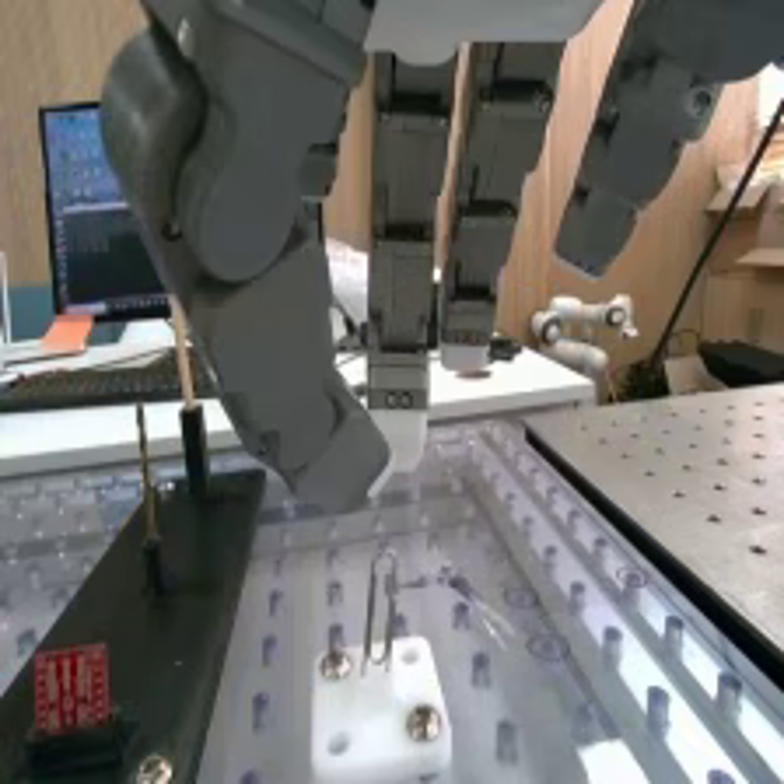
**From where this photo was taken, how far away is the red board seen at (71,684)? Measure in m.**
approx. 0.137 m

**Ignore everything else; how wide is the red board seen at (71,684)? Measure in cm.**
approx. 1.9 cm

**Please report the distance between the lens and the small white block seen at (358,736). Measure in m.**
approx. 0.135 m

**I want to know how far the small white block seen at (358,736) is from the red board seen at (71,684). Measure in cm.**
approx. 8.3 cm

